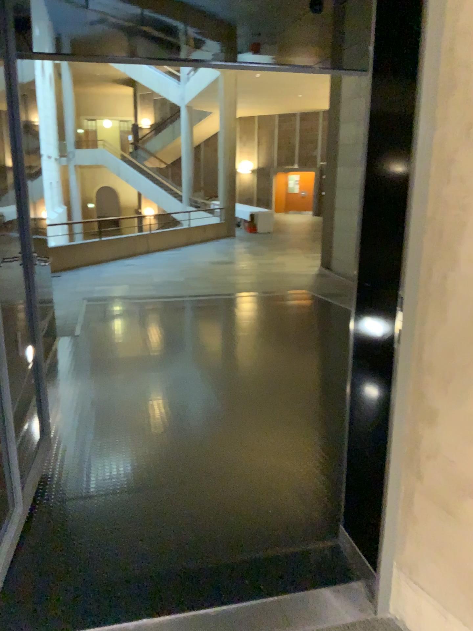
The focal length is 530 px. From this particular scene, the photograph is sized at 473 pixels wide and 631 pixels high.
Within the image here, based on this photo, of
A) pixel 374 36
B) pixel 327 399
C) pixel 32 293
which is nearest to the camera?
pixel 374 36

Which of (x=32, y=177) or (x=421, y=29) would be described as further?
(x=32, y=177)

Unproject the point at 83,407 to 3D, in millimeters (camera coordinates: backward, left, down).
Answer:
(-3658, 1054, 682)

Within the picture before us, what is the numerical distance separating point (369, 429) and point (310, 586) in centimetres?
63

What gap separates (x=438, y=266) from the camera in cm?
144

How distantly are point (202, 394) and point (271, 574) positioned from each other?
190 centimetres

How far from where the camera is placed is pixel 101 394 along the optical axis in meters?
3.88

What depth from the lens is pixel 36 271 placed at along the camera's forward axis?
268cm

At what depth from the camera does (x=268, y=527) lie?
89.1 inches

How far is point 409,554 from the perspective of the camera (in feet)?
5.53

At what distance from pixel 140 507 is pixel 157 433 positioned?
79 centimetres

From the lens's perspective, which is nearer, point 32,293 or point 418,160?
point 418,160

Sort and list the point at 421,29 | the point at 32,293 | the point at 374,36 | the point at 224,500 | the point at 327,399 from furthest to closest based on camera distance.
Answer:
the point at 327,399 > the point at 32,293 > the point at 224,500 > the point at 374,36 > the point at 421,29

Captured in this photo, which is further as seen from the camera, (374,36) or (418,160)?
(374,36)

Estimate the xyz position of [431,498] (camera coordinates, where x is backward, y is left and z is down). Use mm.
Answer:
(-1566, -582, 563)

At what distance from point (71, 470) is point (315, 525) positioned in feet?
4.29

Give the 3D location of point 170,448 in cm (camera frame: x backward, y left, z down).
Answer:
(-300, 37, 80)

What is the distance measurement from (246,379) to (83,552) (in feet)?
6.78

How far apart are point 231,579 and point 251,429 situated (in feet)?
4.39

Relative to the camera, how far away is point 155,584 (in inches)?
75.8

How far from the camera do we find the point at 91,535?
222 cm

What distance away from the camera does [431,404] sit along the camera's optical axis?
4.99ft

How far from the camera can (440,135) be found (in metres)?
1.38
